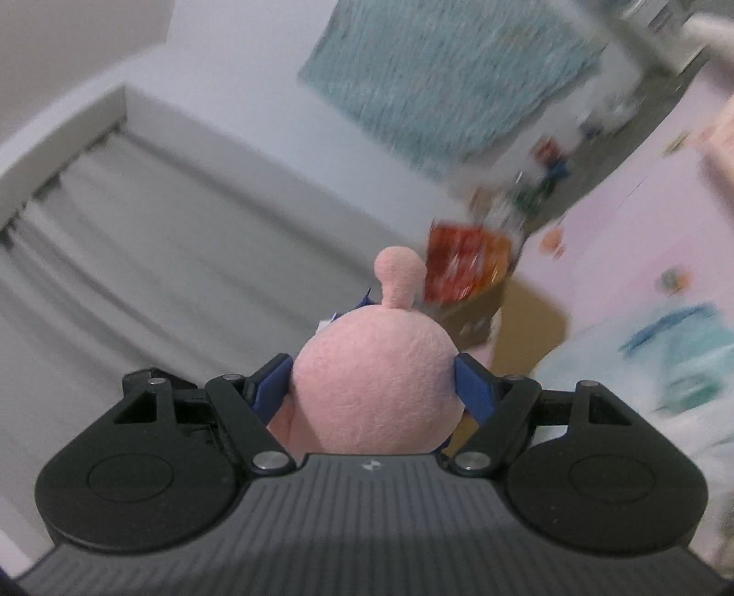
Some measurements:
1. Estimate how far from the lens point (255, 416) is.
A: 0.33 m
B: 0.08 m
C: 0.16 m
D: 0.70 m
B
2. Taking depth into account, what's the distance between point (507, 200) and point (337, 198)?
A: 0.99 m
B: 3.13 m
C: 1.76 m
A
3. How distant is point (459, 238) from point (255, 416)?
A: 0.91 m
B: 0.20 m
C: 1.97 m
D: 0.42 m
C
